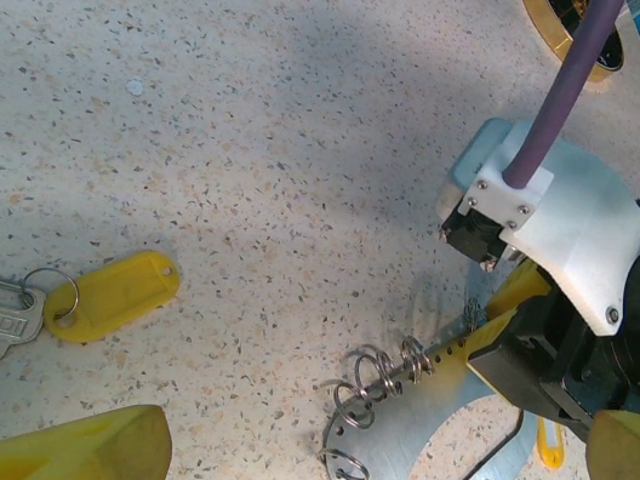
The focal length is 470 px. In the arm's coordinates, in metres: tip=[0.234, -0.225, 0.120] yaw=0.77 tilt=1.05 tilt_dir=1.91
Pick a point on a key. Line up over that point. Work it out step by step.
Key: at (9, 325)
Where the gripper would land: (204, 454)
Error right in the image: about -0.071 m
Error up in the image: about 0.036 m
Image right, in the arm's axes = (cos(yaw), sin(yaw)) = (cos(0.77), sin(0.77)) = (0.718, 0.696)
Image up, in the arm's axes = (-sin(yaw), cos(yaw)) = (-0.696, 0.718)
Move = error right * image right + error up * image up = -0.071 * (0.718, 0.696) + 0.036 * (-0.696, 0.718) = (-0.076, -0.024) m
Goal = tip + move = (0.234, -0.225) + (-0.076, -0.024) = (0.158, -0.249) m
Distance to move = sqrt((-0.076)^2 + (-0.024)^2) = 0.080 m
Lined up already (within 0.02 m)? 0.080 >= 0.02, so no
